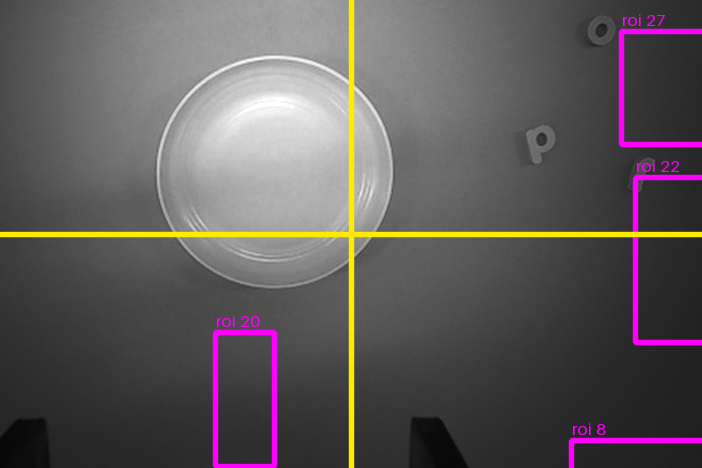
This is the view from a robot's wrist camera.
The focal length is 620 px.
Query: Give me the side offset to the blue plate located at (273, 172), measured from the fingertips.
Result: The side offset from the fingertips to the blue plate located at (273, 172) works out to 1.3 cm to the right.
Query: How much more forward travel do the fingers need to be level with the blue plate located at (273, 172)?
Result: The along-axis distance from the fingertips to the blue plate located at (273, 172) works out to 37.2 cm.
